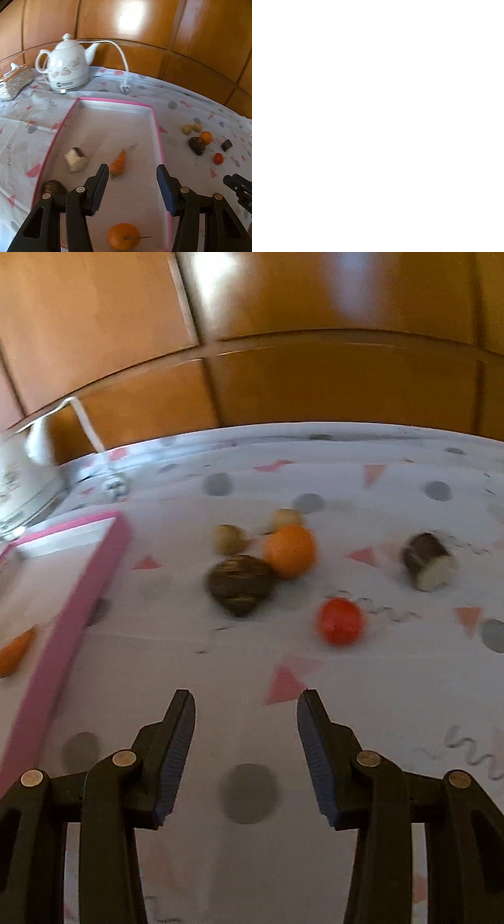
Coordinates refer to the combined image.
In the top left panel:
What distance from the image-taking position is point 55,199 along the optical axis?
6.2cm

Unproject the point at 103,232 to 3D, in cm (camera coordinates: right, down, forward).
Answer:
(-3.3, 14.3, 11.0)

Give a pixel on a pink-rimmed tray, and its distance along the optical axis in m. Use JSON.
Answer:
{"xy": [156, 127], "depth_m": 0.231}

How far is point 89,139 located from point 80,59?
10.02 inches

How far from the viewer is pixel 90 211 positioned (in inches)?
2.27

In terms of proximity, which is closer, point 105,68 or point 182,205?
point 182,205

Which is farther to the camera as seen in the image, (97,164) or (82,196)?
(97,164)

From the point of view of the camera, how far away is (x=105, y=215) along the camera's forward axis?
130 mm

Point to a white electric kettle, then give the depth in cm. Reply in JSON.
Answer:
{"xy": [67, 64], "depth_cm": 28.7}

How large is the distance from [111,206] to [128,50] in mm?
482

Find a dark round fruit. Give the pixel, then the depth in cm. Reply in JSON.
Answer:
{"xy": [52, 189], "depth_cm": 12.4}

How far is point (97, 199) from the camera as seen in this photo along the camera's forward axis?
73 millimetres

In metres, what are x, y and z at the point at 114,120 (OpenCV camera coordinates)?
(-0.026, -0.013, 0.268)

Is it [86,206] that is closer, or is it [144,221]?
[86,206]

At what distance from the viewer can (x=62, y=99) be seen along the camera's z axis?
0.985 feet

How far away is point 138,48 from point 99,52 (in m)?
0.156

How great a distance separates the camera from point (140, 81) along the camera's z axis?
1.425ft

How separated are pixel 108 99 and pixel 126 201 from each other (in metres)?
0.220

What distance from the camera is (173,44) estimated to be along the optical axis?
1.140ft

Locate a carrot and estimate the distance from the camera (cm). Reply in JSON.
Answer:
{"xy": [118, 164], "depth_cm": 17.7}

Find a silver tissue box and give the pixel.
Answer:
(13, 82)

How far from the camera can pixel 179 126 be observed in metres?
0.301
